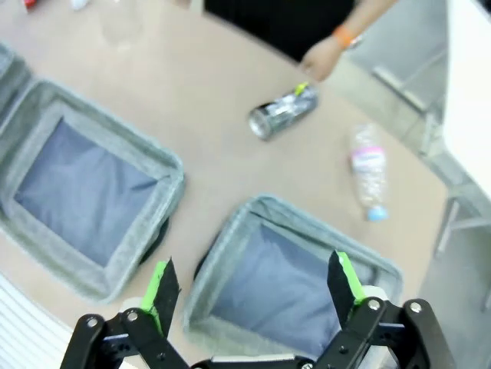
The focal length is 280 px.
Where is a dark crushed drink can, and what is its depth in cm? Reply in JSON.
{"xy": [270, 118], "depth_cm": 41.8}
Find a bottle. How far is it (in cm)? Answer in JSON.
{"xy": [369, 161], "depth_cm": 44.5}
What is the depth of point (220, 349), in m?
0.33
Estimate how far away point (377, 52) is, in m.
1.55
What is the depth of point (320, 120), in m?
0.49
